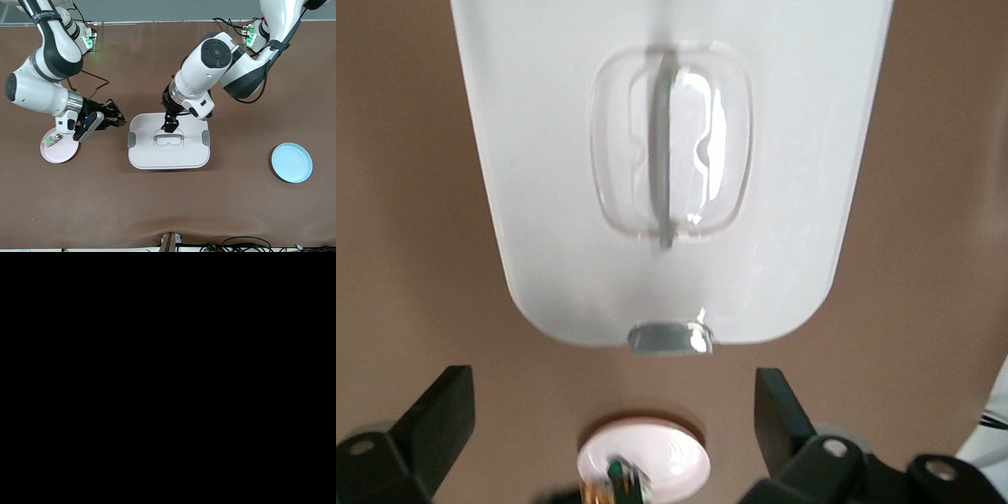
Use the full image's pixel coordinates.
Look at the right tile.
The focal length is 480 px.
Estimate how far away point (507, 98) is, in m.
0.278
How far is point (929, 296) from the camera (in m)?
0.530
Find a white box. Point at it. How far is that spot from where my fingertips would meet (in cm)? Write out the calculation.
Where the fingertips would meet: at (614, 394), depth: about 16.4 cm
White box: at (554, 98), depth: about 27.8 cm
Ahead = object depth - fingertip depth = 27.8 - 16.4 = 11.4 cm
Right of the fingertips: about -4.2 cm
Down from the fingertips: about -12.9 cm
Distance = sqrt(ahead^2 + right^2 + down^2) = sqrt(11.4^2 + (-4.2)^2 + (-12.9)^2) = 17.7 cm
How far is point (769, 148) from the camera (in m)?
0.292
